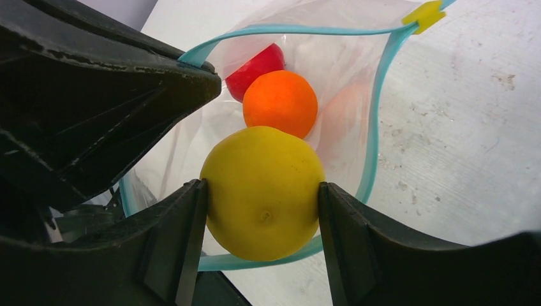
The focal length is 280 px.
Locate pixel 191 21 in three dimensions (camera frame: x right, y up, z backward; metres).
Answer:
(-0.124, 0.212, -0.445)

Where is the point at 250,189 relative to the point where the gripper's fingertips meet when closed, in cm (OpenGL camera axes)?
(-0.6, 0.1, 1.5)

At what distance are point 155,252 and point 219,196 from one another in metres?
0.059

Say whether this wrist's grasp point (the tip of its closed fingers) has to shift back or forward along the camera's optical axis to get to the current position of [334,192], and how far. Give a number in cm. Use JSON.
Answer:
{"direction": "back", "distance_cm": 2.8}

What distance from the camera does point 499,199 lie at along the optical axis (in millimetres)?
246

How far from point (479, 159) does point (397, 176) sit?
0.240 feet

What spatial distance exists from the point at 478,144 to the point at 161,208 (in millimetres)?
287

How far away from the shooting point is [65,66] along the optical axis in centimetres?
7.7

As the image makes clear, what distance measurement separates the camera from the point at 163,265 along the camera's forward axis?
0.085 metres

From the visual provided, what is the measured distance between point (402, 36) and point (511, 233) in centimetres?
22.6

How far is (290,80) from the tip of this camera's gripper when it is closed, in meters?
0.142

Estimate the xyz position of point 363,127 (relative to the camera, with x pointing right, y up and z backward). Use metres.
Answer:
(0.105, 0.028, -0.305)

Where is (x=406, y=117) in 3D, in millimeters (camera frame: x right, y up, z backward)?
(144, 37, -289)

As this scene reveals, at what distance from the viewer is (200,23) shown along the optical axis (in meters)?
0.436

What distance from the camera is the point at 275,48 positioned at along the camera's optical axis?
12.01 inches

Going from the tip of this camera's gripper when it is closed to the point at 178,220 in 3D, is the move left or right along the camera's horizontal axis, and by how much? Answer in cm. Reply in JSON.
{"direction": "left", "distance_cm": 2.9}

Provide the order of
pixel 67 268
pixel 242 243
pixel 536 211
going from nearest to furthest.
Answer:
pixel 67 268, pixel 242 243, pixel 536 211

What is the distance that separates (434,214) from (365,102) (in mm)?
134

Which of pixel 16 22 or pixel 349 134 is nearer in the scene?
pixel 16 22

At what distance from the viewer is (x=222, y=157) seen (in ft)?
0.465

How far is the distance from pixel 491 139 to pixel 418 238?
0.250m

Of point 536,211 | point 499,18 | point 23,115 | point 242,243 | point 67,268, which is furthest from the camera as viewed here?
point 499,18

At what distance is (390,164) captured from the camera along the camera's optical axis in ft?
0.946

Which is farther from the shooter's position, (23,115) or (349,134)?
(349,134)

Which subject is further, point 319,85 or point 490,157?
point 319,85

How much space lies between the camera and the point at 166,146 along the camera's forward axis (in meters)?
0.428

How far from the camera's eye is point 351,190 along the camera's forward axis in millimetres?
302
